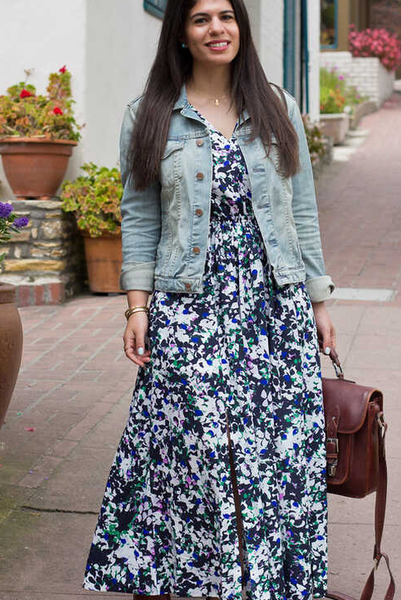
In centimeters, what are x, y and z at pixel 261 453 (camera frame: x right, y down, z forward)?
(18, 44, 332)

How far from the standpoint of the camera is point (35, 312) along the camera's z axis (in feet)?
27.6

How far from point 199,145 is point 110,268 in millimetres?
5473

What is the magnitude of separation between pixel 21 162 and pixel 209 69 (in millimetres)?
5168

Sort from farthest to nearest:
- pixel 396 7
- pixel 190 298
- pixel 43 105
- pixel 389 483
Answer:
pixel 396 7 > pixel 43 105 > pixel 389 483 > pixel 190 298

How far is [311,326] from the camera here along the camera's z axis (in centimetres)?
343

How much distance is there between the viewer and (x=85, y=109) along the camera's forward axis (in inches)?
341

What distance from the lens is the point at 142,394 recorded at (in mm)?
3372

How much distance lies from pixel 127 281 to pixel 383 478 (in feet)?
3.15

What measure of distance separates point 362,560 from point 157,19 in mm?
7506

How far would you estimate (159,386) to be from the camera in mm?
3323

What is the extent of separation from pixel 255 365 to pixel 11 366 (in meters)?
1.28

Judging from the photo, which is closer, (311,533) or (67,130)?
(311,533)

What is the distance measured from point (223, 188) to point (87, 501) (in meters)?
1.71

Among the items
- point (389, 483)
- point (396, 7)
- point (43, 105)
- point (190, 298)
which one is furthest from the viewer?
point (396, 7)

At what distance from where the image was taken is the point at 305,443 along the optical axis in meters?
3.38

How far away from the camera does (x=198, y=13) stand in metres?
3.35

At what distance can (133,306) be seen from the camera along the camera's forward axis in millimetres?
3368

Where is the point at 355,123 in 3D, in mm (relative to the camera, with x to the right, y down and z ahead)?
(3040, -3467, 22435)

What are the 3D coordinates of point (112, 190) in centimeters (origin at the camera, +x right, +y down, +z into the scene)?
(-65, -81, 844)

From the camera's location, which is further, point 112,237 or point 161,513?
point 112,237

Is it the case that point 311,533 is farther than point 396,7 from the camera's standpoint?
No

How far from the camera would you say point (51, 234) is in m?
8.57
